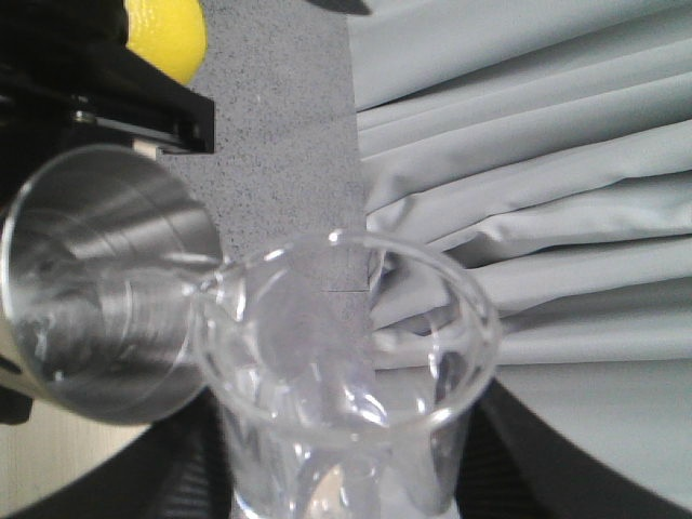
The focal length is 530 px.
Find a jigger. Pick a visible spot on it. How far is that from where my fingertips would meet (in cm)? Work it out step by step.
Where the fingertips would meet: at (352, 391), depth ≈ 11.7 cm
Jigger: at (109, 243), depth ≈ 10.2 cm
Ahead = object depth - fingertip depth = 10.2 - 11.7 = -1.5 cm
Right of the fingertips ≈ -4.7 cm
Down from the fingertips ≈ -3.3 cm
Straight-line distance = √(ahead² + right² + down²) = √((-1.5)² + (-4.7)² + (-3.3)²) = 5.9 cm
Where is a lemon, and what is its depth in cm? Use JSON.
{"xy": [167, 37], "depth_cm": 21.6}
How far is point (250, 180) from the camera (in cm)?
39.6
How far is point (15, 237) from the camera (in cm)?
8.8
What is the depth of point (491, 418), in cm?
8.6
